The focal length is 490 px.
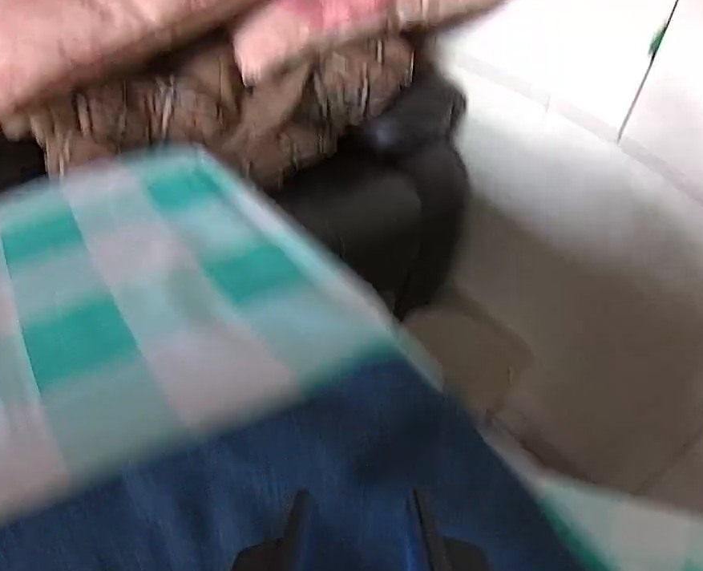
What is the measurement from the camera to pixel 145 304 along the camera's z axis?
249mm

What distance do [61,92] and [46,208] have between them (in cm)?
22.3

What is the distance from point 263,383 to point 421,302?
2.454ft

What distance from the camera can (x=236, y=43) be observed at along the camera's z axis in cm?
58.9

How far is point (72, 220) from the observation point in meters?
0.299

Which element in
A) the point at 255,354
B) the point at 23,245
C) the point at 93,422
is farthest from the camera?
the point at 23,245

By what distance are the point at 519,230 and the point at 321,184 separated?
0.384 metres

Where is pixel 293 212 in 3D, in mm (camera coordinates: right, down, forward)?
(-77, -99, 655)

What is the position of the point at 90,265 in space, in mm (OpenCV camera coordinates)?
(-156, -18, 268)

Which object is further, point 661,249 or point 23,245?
point 661,249

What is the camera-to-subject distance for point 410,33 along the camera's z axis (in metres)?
0.891

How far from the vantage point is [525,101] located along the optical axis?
0.775 meters

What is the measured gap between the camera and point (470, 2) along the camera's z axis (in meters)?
0.692

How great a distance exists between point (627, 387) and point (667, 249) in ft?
0.870

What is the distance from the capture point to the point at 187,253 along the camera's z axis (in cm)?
28.8

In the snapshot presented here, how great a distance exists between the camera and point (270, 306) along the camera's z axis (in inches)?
10.31

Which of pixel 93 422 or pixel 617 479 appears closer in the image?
pixel 93 422

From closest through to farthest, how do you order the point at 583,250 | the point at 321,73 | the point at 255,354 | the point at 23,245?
the point at 255,354
the point at 23,245
the point at 321,73
the point at 583,250

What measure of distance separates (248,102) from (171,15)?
17.6 centimetres

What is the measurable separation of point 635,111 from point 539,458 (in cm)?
72.4

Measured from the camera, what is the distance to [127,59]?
47.7 centimetres

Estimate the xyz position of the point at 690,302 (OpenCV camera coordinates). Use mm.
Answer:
(533, 1, 645)
